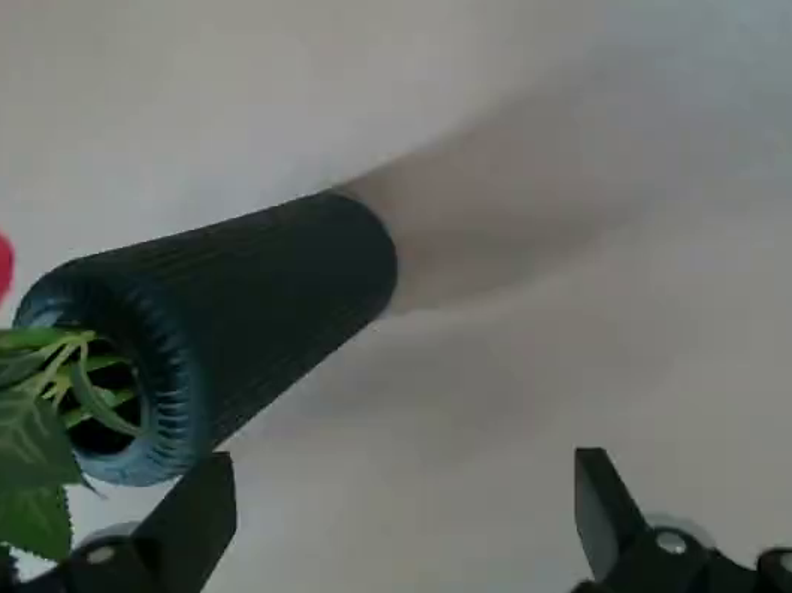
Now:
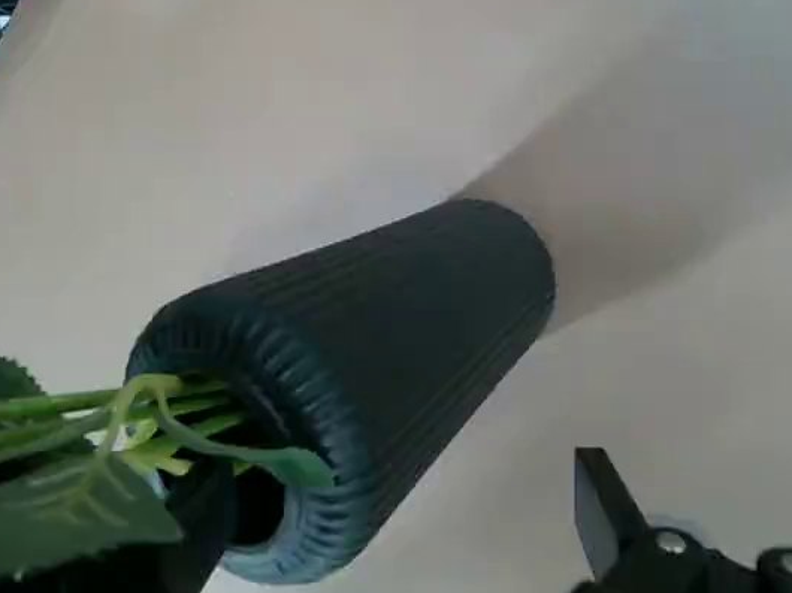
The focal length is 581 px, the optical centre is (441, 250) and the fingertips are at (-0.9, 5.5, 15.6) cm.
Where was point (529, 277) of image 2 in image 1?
[373, 272]
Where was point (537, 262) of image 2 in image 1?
[383, 260]
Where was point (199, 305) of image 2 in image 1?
[88, 270]
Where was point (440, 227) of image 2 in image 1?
[299, 222]
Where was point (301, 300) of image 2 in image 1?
[169, 276]
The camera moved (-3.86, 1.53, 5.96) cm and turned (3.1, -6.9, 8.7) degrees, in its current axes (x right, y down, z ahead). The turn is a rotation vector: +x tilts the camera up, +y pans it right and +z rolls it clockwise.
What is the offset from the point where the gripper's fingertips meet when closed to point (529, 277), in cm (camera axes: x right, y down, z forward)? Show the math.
Same point in image 1: (373, 272)
Lens distortion: small
With the camera's turn undone = (373, 272) rotated by (-3.1, 6.9, -8.7) degrees = (449, 308)
Disparity in x = 449 - 529 = -80 px
Pixels from centre = 449 - 441 = 8 px
Depth = (focal length * move right - pixels from centre * move ahead) / disparity = (581 * (-3.86) - 8 * 5.96) / (-80) = (-2242.66 - 47.68) / (-80) = -2290.34 / (-80) = 28.6 cm
Right of the camera = (x - centre x) * depth / focal length = (529 - 441) * 28.6 / 581 = 4.3 cm
Down from the camera = (y - centre y) * depth / focal length = (277 - 250) * 28.6 / 581 = 1.3 cm
From the fingertips = (right, down, depth) - fingertips = (4.3, 1.3, 28.6) - (-0.9, 5.5, 15.6) = (5.2, -4.2, 13.0) cm
Between the fingers? no
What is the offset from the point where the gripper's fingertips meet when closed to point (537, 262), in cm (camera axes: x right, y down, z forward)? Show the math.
Same point in image 1: (383, 260)
Lens distortion: small
With the camera's turn undone = (383, 260) rotated by (-3.1, 6.9, -8.7) degrees = (457, 295)
Disparity in x = 457 - 537 = -80 px
Pixels from centre = 457 - 441 = 16 px
Depth = (focal length * move right - pixels from centre * move ahead) / disparity = (581 * (-3.86) - 16 * 5.96) / (-80) = (-2242.66 - 95.36) / (-80) = -2338.02 / (-80) = 29.2 cm
Right of the camera = (x - centre x) * depth / focal length = (537 - 441) * 29.2 / 581 = 4.8 cm
Down from the camera = (y - centre y) * depth / focal length = (262 - 250) * 29.2 / 581 = 0.6 cm
From the fingertips = (right, down, depth) - fingertips = (4.8, 0.6, 29.2) - (-0.9, 5.5, 15.6) = (5.7, -4.9, 13.6) cm
Between the fingers? no
